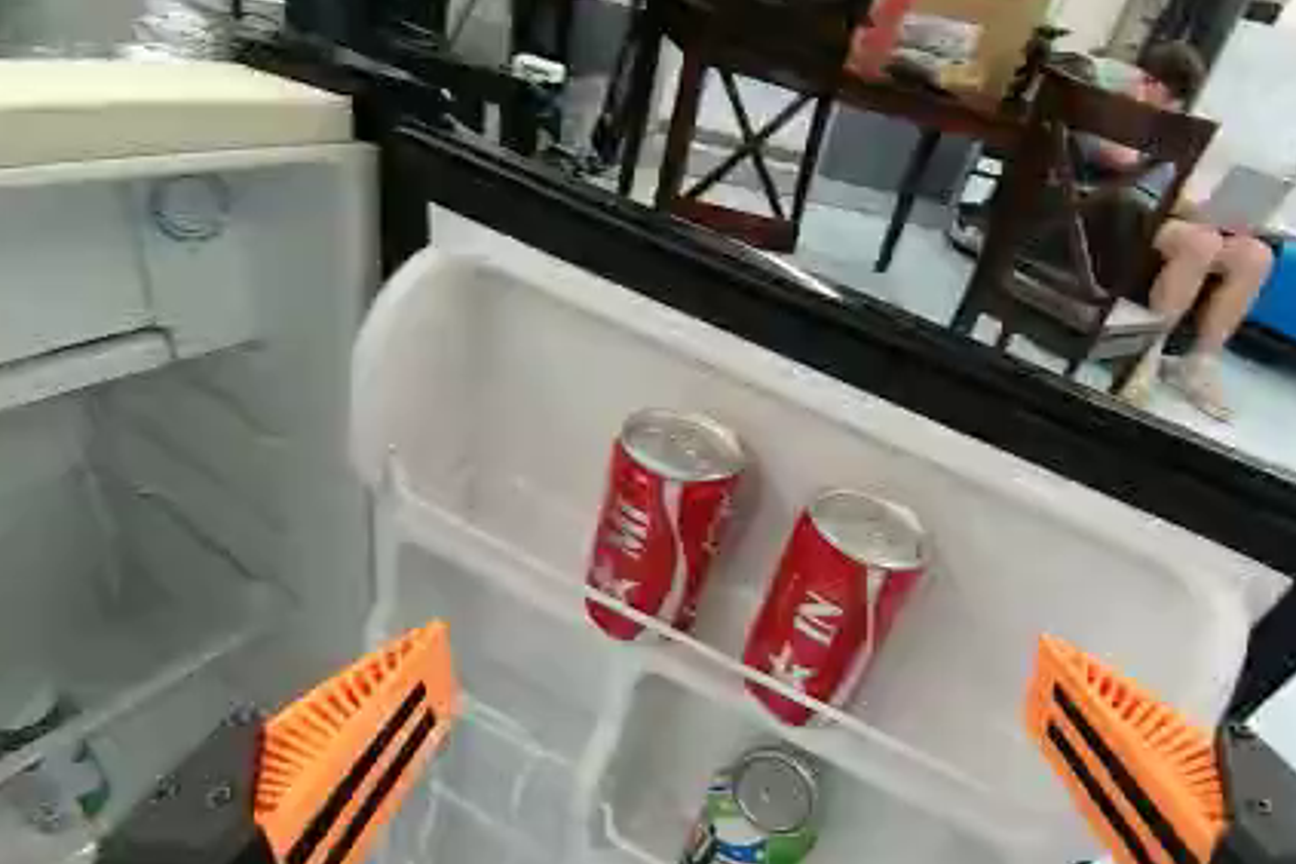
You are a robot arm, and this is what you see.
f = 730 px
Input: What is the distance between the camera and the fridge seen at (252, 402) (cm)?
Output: 46.9
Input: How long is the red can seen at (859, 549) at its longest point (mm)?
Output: 88
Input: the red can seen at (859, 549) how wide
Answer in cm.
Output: 5.1
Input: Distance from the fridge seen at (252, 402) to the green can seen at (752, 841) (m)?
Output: 0.410
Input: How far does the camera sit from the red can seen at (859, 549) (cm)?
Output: 28.4
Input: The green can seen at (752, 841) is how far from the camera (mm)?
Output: 378
